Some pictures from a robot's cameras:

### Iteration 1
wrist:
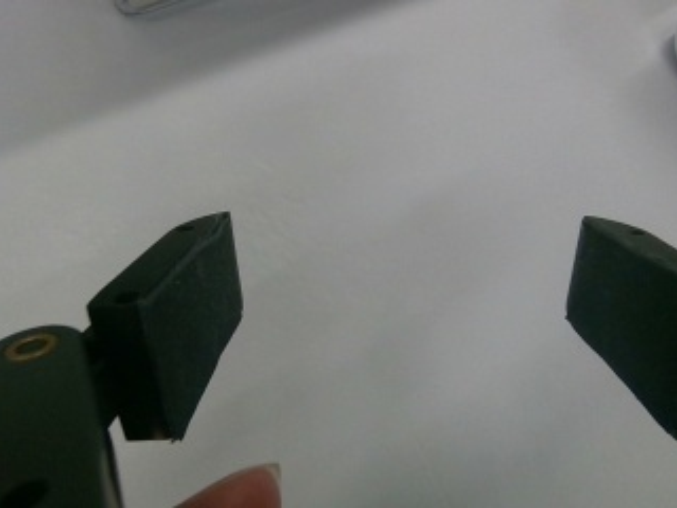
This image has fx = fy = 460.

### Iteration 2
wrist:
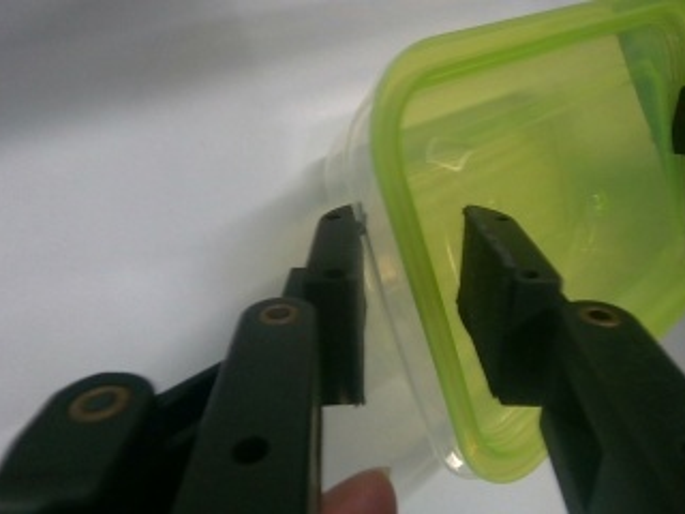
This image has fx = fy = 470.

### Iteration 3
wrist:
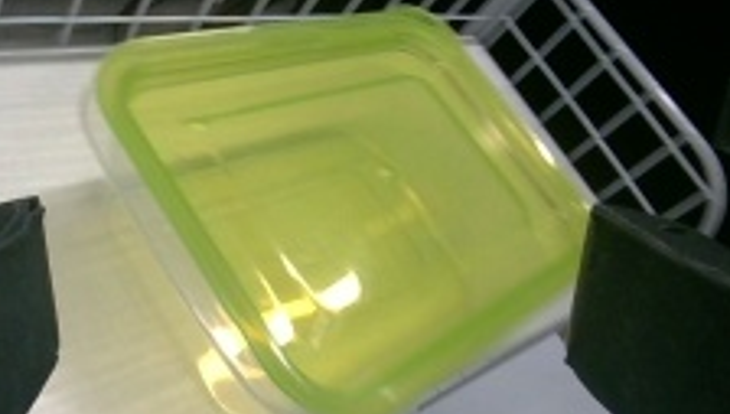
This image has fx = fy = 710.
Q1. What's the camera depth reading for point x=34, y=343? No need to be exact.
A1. 91 millimeters.

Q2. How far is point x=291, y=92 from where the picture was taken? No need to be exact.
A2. 218 millimeters.

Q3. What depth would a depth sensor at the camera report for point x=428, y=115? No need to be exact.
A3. 250 millimeters.

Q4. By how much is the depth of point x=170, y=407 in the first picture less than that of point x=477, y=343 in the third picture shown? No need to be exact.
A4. 113 millimeters.

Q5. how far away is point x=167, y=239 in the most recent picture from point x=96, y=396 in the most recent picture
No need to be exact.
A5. 48 millimeters.

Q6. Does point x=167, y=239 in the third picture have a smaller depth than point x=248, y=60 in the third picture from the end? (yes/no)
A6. Yes.

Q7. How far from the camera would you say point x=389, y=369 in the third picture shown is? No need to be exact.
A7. 172 millimeters.

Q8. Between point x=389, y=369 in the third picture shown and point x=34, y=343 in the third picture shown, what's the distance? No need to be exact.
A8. 98 millimeters.

